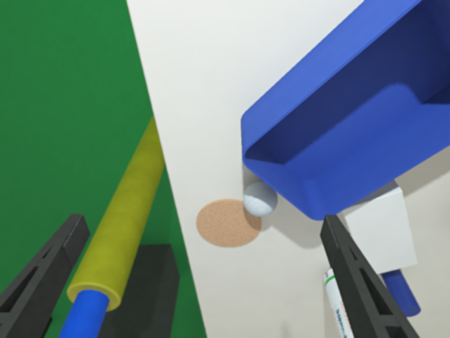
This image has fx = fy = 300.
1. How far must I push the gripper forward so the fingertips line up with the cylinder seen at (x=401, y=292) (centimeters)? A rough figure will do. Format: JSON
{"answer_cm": 16}
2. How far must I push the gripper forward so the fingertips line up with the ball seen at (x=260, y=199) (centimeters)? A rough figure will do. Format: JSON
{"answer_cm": 17}
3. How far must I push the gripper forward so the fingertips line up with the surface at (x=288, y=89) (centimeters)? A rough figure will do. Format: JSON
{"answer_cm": 17}
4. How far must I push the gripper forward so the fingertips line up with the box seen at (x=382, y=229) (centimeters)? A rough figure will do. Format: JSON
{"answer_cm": 15}
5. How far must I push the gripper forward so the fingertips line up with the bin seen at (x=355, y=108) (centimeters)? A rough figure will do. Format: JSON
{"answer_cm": 20}
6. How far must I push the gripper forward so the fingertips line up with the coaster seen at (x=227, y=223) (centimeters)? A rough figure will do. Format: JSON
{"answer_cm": 20}
